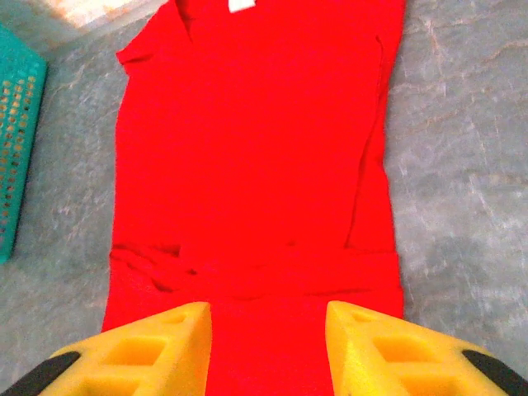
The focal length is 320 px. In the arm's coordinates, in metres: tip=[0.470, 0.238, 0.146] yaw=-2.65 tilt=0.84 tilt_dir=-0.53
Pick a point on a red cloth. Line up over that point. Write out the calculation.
Red cloth: at (256, 148)
Going straight down, the gripper lands at: (367, 293)
Error right in the image ≈ -0.074 m
Error up in the image ≈ 0.103 m
Image right, in the arm's axes = (cos(yaw), sin(yaw)) = (cos(-2.65), sin(-2.65)) = (-0.882, -0.472)
Image up, in the arm's axes = (-sin(yaw), cos(yaw)) = (0.472, -0.882)
Move = error right × image right + error up × image up = -0.074 × (-0.882, -0.472) + 0.103 × (0.472, -0.882) = (0.114, -0.056) m
New position = tip + move = (0.470, 0.238) + (0.114, -0.056) = (0.584, 0.182) m
Length of the move = √(0.114² + (-0.056)²) = 0.127 m
Lined up before moving (within 0.02 m)? 0.127 ≥ 0.02, so no
